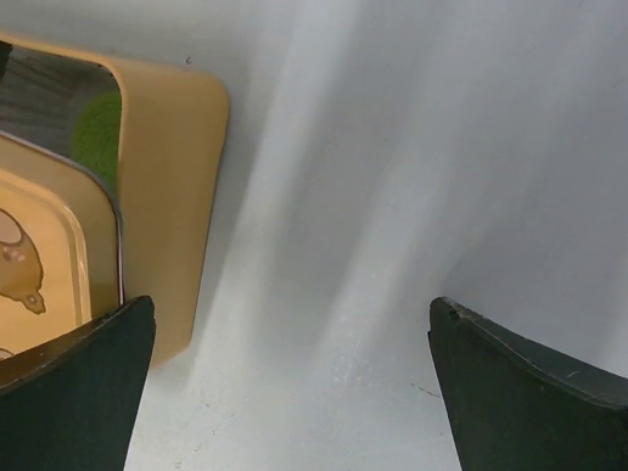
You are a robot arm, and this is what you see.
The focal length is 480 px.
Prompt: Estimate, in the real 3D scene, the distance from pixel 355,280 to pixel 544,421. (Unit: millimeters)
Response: about 87 millimeters

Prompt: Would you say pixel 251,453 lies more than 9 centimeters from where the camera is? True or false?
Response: true

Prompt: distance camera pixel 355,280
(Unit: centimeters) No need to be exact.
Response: about 16 centimeters

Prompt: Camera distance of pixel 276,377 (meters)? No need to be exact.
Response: about 0.18 meters

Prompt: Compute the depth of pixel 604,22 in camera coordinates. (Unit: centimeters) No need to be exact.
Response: about 13 centimeters

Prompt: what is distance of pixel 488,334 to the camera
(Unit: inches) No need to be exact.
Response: about 4 inches

